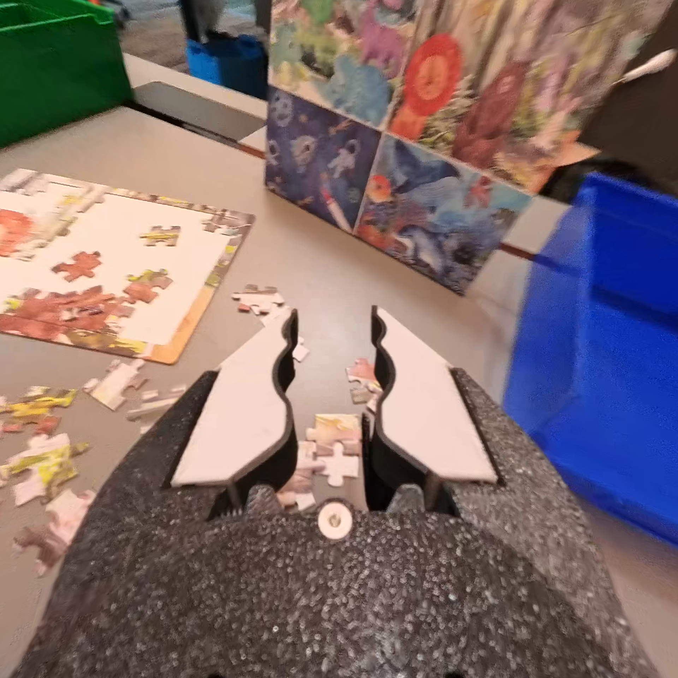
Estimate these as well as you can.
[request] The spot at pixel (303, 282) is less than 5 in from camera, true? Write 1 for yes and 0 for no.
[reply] 0
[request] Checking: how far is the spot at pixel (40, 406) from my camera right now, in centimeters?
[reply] About 21 cm.
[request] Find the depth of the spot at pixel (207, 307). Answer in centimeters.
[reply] 28 cm or so.
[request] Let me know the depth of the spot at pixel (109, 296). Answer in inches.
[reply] The spot at pixel (109, 296) sits about 11 in away.
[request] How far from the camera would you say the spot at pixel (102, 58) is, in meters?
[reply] Around 0.42 m.
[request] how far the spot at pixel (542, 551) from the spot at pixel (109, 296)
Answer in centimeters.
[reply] They're about 34 cm apart.
